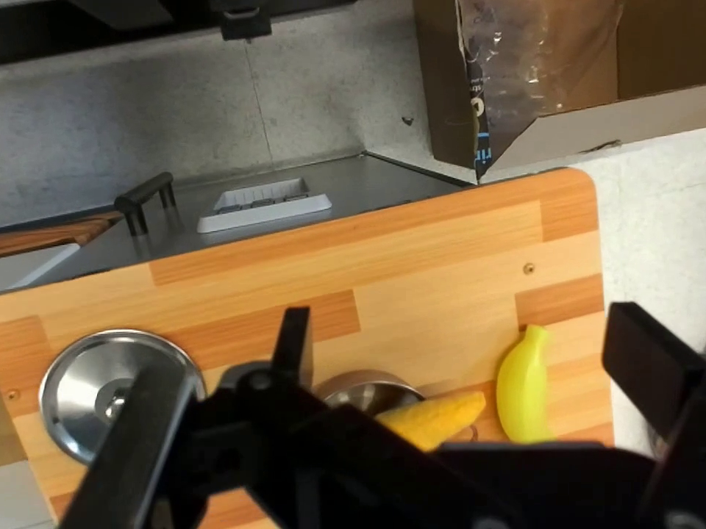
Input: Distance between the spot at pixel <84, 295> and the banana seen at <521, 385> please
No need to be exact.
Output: Straight line: 11 inches.
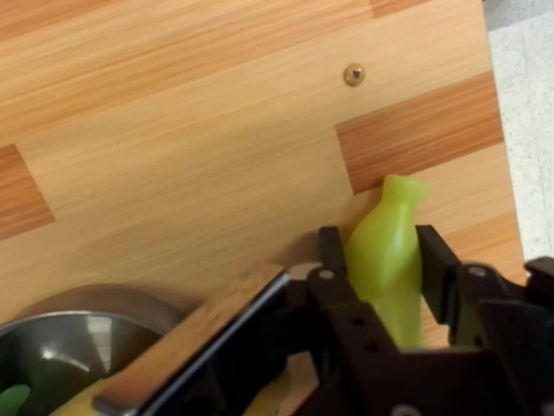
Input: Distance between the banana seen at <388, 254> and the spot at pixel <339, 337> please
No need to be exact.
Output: Straight line: 3 inches.
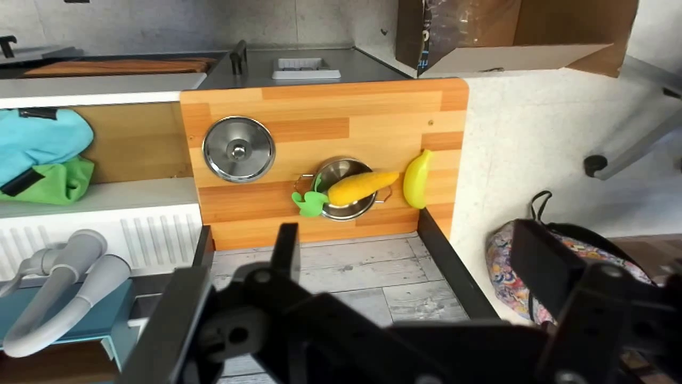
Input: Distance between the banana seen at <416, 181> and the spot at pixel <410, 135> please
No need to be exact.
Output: Straight line: 3 inches.
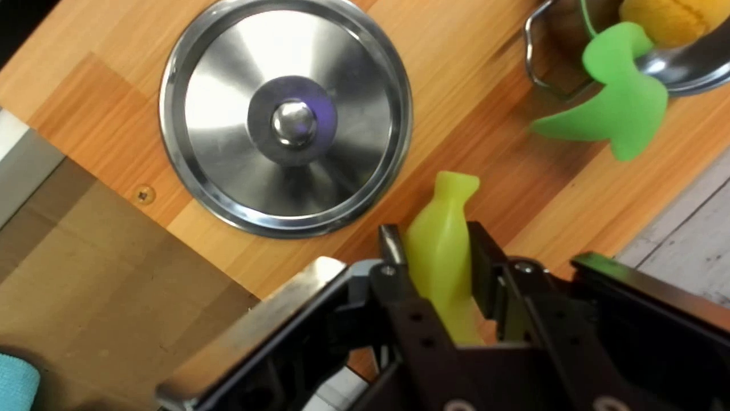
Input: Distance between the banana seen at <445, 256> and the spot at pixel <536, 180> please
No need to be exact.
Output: Straight line: 3 inches.
